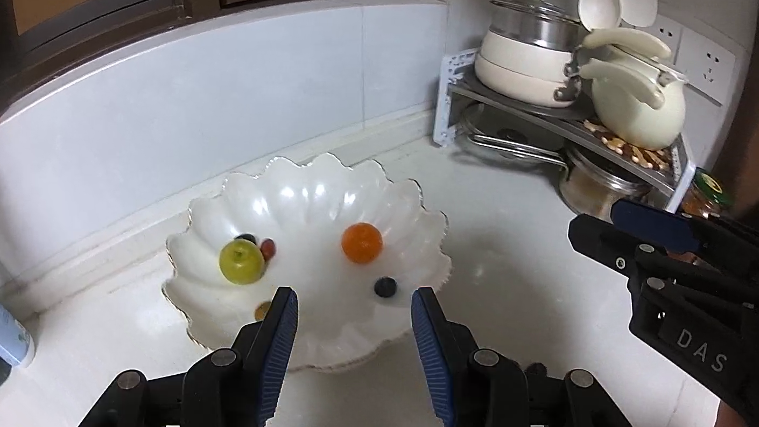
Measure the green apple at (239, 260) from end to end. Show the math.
Actual size ≈ 4.9 cm
Edges: (228, 242), (254, 282)
Size in the image = √((254 - 228)² + (282 - 242)²) = 48 px
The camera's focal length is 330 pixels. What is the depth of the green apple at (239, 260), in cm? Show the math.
Depth = focal length · actual size / size in the image = 330 · 4.9 / 48 = 33.7 cm
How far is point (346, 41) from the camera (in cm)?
41.4
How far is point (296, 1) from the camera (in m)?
0.397
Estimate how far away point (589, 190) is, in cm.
39.0
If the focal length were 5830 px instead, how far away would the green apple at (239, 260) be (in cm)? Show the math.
Depth = focal length · actual size / size in the image = 5830 · 4.9 / 48 = 595.1 cm
